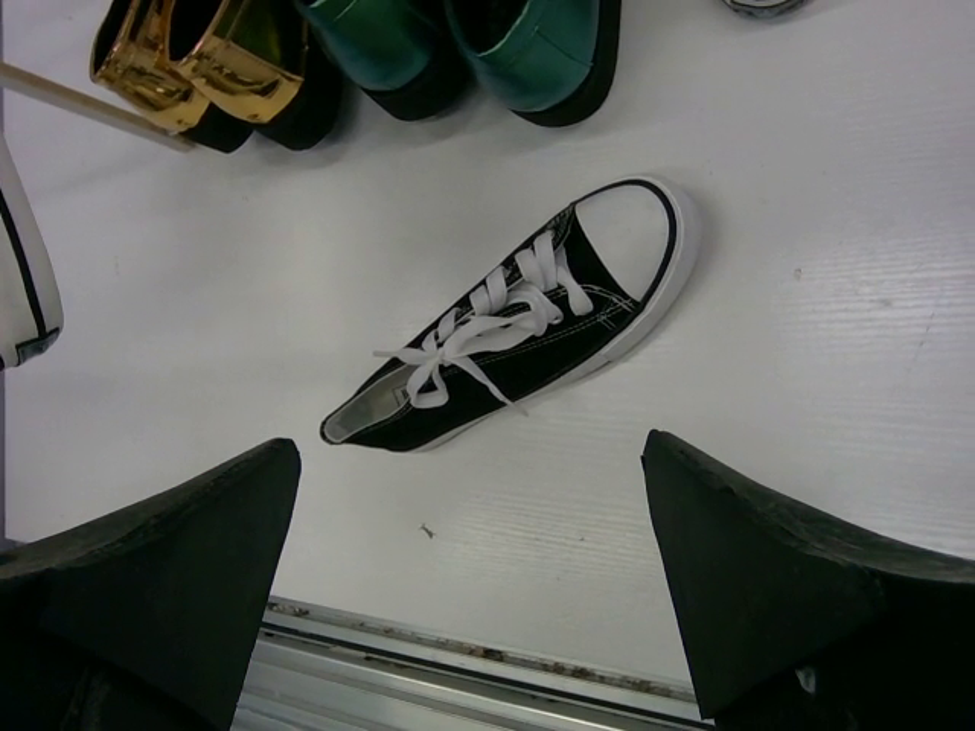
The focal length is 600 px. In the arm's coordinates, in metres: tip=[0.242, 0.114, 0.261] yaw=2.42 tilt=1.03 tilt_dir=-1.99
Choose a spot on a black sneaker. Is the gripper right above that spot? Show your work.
Black sneaker: at (584, 290)
Where the gripper would land: (661, 429)
Offset right in the picture: about -0.030 m
Offset up in the picture: about 0.078 m
Picture right, in the arm's axes = (cos(yaw), sin(yaw)) = (cos(2.42), sin(2.42)) = (-0.751, 0.661)
Picture up, in the arm's axes = (-sin(yaw), cos(yaw)) = (-0.661, -0.751)
Move = offset right * picture right + offset up * picture up = -0.030 * (-0.751, 0.661) + 0.078 * (-0.661, -0.751) = (-0.029, -0.078) m
New position = tip + move = (0.242, 0.114) + (-0.029, -0.078) = (0.213, 0.036) m
Length of the move = sqrt((-0.029)^2 + (-0.078)^2) = 0.083 m
Lined up (within 0.02 m)? 0.083 >= 0.02, so no
